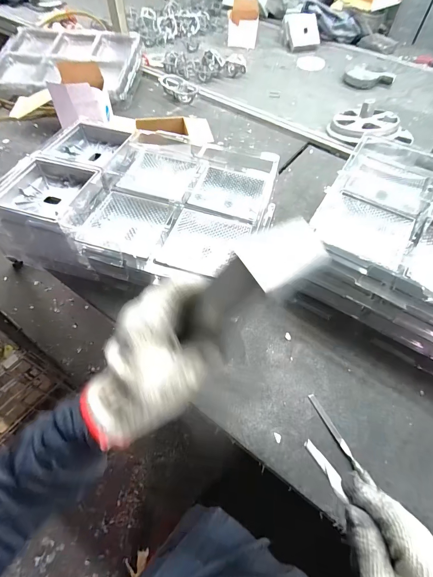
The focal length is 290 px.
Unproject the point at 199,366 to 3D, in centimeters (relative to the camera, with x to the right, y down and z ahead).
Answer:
(-1.4, 6.4, 23.6)

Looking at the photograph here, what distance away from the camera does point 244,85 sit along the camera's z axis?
114.9 cm

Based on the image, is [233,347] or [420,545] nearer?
[420,545]

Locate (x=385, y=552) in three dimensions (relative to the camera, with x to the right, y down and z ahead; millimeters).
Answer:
(153, 239, 261)

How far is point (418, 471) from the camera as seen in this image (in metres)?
0.427

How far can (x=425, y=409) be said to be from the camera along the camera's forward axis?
1.569 ft

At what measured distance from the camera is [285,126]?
1.003m

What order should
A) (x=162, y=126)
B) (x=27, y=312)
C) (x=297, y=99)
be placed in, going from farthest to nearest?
(x=27, y=312), (x=297, y=99), (x=162, y=126)

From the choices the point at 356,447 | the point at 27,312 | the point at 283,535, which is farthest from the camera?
the point at 27,312

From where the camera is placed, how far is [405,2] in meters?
1.495

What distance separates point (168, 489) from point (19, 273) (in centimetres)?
129.0

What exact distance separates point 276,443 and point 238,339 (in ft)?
0.573

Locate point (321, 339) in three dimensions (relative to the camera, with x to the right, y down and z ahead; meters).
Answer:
(0.196, 0.096, 0.539)

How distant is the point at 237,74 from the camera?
47.51 inches

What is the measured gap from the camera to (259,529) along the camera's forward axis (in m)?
0.602

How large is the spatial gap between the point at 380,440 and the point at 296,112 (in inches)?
41.07

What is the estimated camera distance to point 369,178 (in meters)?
0.603

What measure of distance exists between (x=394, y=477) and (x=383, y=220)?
402 millimetres

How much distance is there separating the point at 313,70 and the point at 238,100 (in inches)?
20.51

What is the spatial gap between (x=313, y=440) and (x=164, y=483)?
84.9cm

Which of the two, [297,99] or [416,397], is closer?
[416,397]

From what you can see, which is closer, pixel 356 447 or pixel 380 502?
pixel 380 502

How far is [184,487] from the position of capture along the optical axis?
104.3cm
